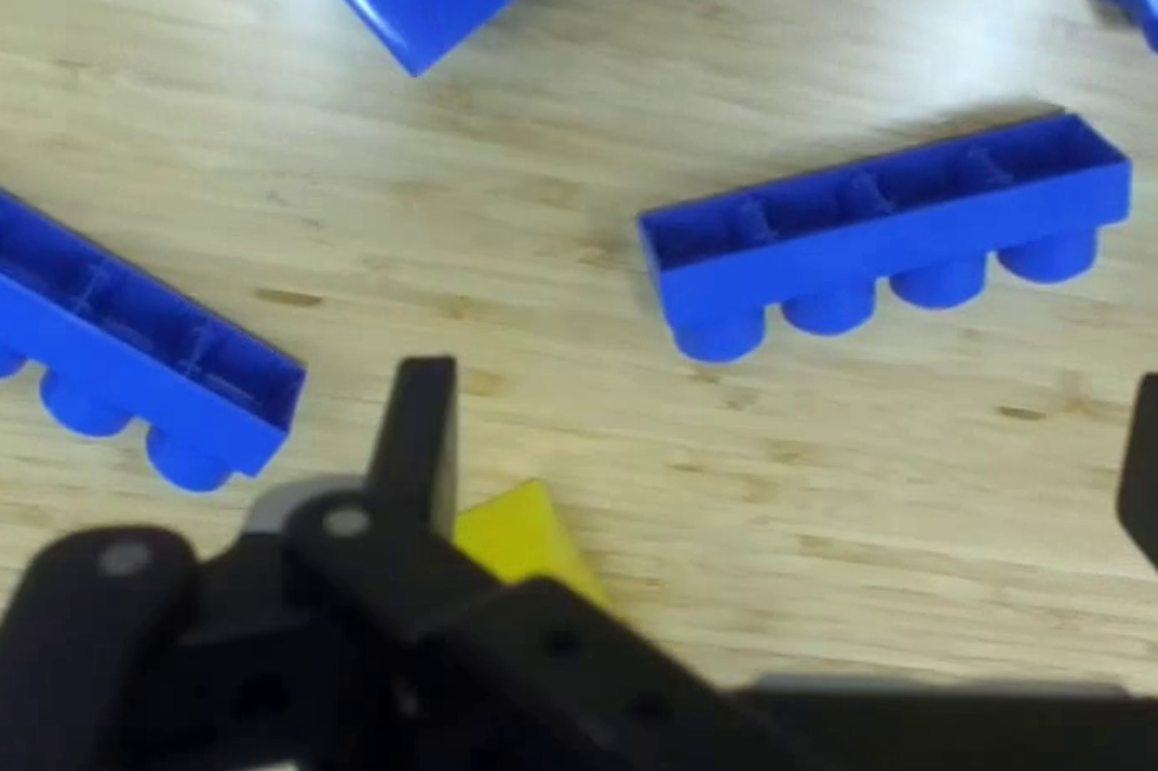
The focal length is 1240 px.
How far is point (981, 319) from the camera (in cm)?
37.6
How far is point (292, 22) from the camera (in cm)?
31.8
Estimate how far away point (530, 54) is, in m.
0.328
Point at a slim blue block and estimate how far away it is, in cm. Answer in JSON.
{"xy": [882, 230], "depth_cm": 32.3}
